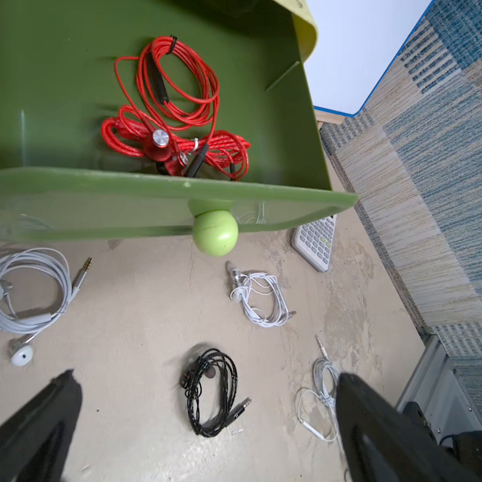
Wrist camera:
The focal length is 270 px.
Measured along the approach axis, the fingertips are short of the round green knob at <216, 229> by 0.057 m.
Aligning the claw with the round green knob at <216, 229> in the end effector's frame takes 0.002 m right and 0.030 m up.
